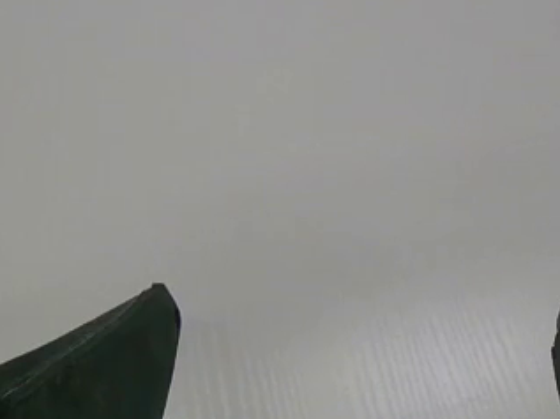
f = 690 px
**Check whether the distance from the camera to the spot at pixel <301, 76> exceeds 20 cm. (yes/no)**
Yes.

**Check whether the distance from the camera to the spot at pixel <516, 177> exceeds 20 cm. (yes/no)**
Yes.

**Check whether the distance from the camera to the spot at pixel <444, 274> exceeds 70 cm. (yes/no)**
No.

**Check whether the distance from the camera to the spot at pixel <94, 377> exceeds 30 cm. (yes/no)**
No.

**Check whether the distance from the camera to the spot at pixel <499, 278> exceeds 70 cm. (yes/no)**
No.

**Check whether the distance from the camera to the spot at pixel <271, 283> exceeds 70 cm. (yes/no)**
No.

